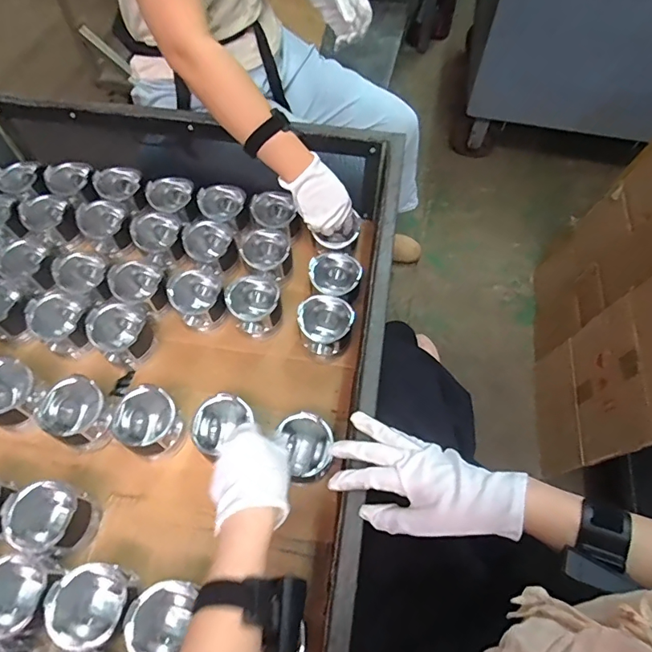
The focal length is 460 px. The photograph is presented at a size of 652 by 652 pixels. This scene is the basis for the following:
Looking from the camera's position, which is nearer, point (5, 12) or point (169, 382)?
point (169, 382)

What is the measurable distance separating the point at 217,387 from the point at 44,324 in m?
0.27

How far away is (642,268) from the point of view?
3.555ft

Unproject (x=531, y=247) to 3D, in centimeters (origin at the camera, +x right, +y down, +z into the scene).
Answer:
(64.6, -24.6, 144.4)

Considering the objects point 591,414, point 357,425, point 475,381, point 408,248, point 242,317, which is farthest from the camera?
point 408,248

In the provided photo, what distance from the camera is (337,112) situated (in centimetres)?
101.8

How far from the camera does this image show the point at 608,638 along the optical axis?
235 millimetres

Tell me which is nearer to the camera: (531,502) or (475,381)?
(531,502)

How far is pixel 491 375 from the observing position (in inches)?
48.01

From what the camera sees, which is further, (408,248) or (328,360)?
(408,248)

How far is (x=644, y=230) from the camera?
1013mm

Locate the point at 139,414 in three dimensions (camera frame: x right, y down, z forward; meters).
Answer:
(-0.267, 0.127, 0.658)

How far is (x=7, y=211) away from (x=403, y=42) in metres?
1.61

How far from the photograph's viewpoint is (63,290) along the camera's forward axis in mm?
712

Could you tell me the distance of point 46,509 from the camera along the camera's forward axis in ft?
1.97

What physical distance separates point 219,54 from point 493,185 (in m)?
1.28

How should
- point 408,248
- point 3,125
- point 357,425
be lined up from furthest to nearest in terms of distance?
point 408,248 → point 3,125 → point 357,425

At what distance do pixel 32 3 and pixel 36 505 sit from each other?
239.5 cm

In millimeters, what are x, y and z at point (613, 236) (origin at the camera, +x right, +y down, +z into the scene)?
(670, -208, 1072)

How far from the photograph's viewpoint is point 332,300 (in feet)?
2.33

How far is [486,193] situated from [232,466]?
1464 millimetres

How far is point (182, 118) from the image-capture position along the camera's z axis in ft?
2.51

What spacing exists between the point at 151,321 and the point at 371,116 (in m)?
0.66
